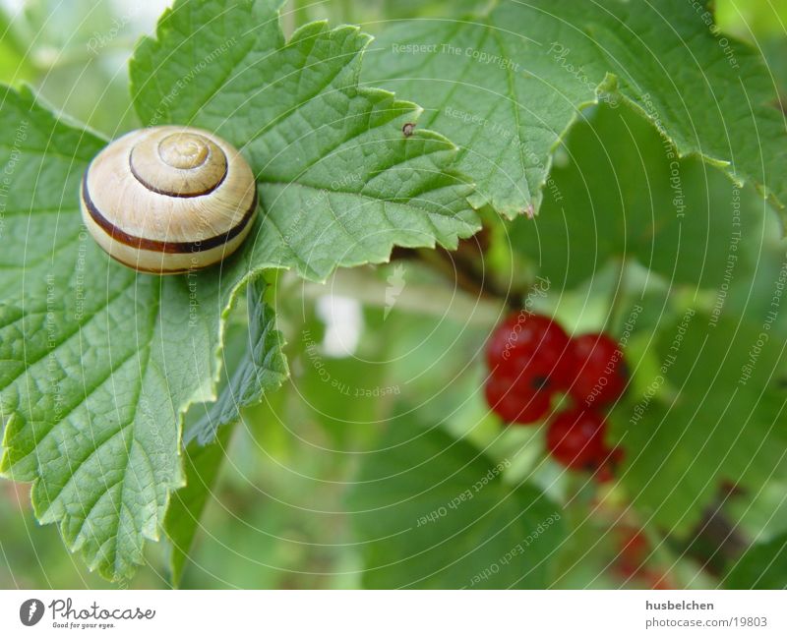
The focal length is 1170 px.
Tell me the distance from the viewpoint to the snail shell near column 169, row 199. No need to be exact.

115 mm

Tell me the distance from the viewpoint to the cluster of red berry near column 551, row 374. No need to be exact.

145 mm

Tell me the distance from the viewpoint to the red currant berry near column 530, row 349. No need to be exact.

144 mm

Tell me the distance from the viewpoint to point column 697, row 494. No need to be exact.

146 mm

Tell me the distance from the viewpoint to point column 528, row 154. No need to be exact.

113 mm

